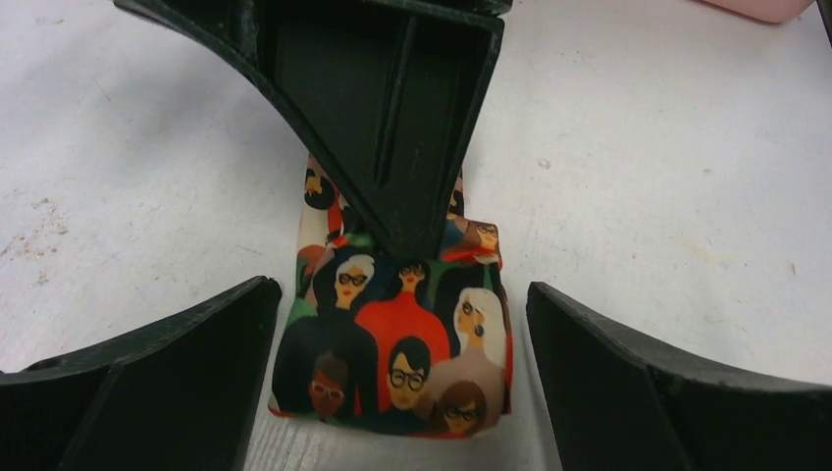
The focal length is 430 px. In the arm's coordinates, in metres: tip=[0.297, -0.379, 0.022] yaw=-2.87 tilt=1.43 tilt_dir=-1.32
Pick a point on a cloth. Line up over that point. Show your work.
Cloth: pixel (393, 367)
Going straight down, the gripper lands at: (399, 289)
Error right in the picture ≈ -0.003 m
Error up in the picture ≈ -0.038 m
Picture right, in the arm's axes = (cos(yaw), sin(yaw)) = (cos(-2.87), sin(-2.87)) = (-0.963, -0.268)
Picture up, in the arm's axes = (-sin(yaw), cos(yaw)) = (0.268, -0.963)
Move = error right * picture right + error up * picture up = -0.003 * (-0.963, -0.268) + (-0.038) * (0.268, -0.963) = (-0.007, 0.037) m
Goal = tip + move = (0.297, -0.379) + (-0.007, 0.037) = (0.290, -0.342) m
Length of the move = sqrt((-0.007)^2 + 0.037^2) = 0.038 m
Lined up already (within 0.02 m)? 0.038 >= 0.02, so no
